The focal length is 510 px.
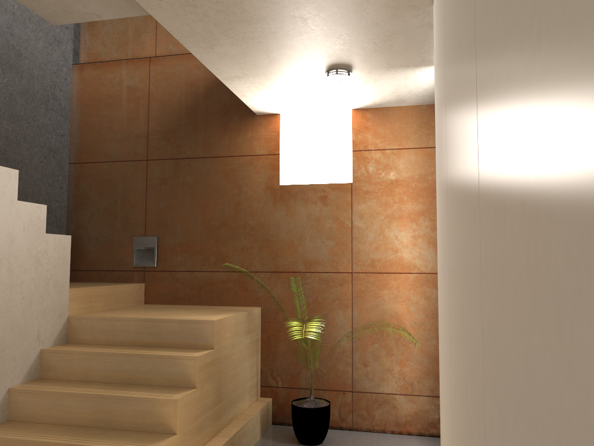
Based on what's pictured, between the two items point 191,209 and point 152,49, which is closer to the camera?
point 191,209

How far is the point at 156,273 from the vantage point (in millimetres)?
4427

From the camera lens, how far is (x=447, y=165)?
159cm

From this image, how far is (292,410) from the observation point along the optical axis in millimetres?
3686

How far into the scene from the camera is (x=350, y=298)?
4.04 metres

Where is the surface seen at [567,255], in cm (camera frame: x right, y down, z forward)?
(19, 2, 35)

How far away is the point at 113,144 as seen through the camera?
15.2ft

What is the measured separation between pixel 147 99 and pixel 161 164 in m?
0.61

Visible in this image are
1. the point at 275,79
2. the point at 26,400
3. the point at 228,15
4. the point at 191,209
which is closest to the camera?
the point at 228,15

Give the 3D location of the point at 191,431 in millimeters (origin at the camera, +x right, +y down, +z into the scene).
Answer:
(-590, 1160, 2869)

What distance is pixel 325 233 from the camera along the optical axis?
13.5 ft

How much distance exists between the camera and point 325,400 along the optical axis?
3.82 m

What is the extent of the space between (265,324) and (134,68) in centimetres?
257

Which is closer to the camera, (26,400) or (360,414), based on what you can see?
(26,400)

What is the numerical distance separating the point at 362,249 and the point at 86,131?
2.73m

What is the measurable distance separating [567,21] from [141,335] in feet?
10.9

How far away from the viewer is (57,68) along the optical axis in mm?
4582

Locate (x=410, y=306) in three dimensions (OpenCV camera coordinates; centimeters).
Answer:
(87, 64, 394)

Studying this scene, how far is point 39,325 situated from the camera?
3.19m

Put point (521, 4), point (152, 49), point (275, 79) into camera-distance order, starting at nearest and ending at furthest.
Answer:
point (521, 4)
point (275, 79)
point (152, 49)

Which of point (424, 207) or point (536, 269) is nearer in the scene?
point (536, 269)

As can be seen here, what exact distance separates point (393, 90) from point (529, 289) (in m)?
3.42

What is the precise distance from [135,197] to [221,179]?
2.66ft
